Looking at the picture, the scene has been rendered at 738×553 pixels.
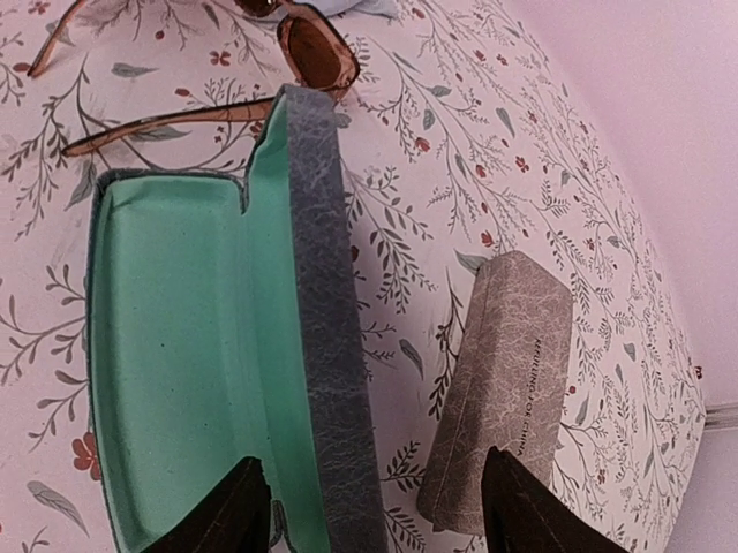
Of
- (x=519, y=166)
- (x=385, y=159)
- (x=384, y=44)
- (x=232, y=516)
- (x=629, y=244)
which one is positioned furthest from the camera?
(x=629, y=244)

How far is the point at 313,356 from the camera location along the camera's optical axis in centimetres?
9.1

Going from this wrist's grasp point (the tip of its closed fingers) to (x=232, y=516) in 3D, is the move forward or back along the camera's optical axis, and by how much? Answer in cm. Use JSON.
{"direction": "back", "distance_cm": 2.3}

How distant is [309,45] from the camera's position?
0.198m

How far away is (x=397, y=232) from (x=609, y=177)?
0.351m

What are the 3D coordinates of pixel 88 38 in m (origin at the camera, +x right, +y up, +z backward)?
(-0.161, 0.134, -0.156)

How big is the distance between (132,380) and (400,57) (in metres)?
0.280

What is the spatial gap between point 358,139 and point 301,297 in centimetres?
15.9

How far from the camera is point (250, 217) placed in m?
0.162

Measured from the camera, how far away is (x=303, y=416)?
0.091 m

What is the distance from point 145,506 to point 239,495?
0.292 feet

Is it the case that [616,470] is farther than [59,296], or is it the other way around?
[616,470]

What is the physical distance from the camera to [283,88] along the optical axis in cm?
10.8

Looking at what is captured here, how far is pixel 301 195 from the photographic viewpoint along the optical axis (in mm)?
100

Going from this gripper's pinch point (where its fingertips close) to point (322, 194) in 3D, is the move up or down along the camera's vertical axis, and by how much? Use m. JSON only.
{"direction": "up", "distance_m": 0.074}

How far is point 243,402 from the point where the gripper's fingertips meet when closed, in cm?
8.1

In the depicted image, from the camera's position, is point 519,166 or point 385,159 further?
point 519,166

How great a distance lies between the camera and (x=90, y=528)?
4.22 inches

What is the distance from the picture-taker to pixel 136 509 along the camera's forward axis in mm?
120

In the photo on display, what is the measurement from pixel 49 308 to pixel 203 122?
0.118 metres

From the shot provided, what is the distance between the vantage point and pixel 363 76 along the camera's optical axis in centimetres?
24.6

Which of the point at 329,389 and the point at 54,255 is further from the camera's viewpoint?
the point at 54,255

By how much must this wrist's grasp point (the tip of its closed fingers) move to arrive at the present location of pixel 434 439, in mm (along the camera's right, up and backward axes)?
(33, -36, -103)

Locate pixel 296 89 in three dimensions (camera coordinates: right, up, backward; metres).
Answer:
(-0.022, 0.056, -0.108)

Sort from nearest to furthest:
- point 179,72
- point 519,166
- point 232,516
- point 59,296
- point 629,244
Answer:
1. point 232,516
2. point 59,296
3. point 179,72
4. point 519,166
5. point 629,244

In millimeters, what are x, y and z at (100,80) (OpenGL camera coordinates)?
(-142, 103, -156)

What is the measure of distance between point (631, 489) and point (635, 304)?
0.641ft
